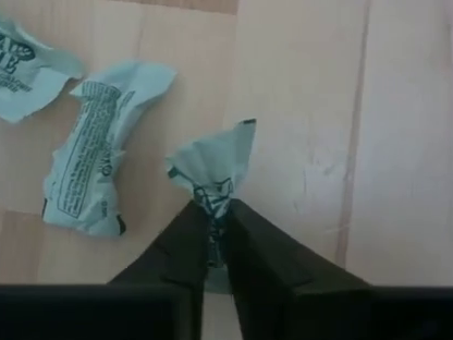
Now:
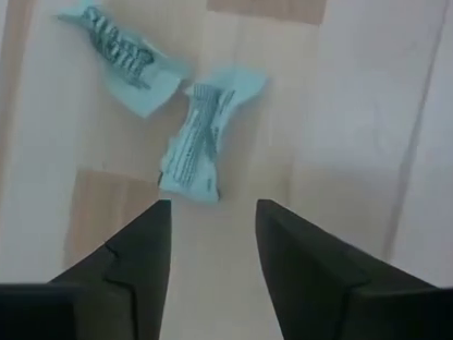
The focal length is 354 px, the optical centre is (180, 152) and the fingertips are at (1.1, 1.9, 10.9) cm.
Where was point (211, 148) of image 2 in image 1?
[105, 162]
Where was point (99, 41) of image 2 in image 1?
out of view
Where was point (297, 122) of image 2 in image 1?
[217, 127]
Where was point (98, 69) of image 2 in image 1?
out of view
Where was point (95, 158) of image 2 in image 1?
out of view
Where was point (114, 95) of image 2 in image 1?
out of view
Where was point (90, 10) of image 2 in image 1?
out of view
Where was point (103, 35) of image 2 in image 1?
out of view
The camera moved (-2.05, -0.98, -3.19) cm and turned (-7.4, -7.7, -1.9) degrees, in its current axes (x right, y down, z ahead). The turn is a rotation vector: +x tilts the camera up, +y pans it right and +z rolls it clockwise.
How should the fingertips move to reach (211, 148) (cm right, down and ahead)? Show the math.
Same point in image 1: (105, 162)
Lens distortion: small
Corrected for the turn = (105, 162) rotated by (7.4, 7.7, 1.9) degrees = (154, 115)
Parallax in x = 154 - 211 = -57 px
Pixels from centre = 154 - 180 = -26 px
Depth = (focal length * move right - pixels from centre * move ahead) / parallax = (354 * (-2.05) - (-26) * (-3.19)) / (-57) = (-725.7 - 82.94) / (-57) = -808.64 / (-57) = 14.2 cm
Right of the camera = (x - centre x) * depth / focal length = (211 - 180) * 14.2 / 354 = 1.2 cm
Down from the camera = (y - centre y) * depth / focal length = (148 - 152) * 14.2 / 354 = -0.2 cm
From the fingertips = (right, down, depth) - fingertips = (1.2, -0.2, 14.2) - (1.1, 1.9, 10.9) = (0.1, -2.1, 3.3) cm
Is that point where the fingertips would close? no
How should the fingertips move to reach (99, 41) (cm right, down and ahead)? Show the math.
Same point in image 1: out of view, so can't triangulate
Depth by eye: about 14.6 cm
Right of the camera = (x - centre x) * depth / focal length = (99 - 180) * 14.6 / 354 = -3.3 cm
Down from the camera = (y - centre y) * depth / focal length = (41 - 152) * 14.6 / 354 = -4.6 cm
From the fingertips = (right, down, depth) - fingertips = (-3.3, -4.6, 14.6) - (1.1, 1.9, 10.9) = (-4.4, -6.5, 3.7) cm
Is that point where the fingertips would close? no
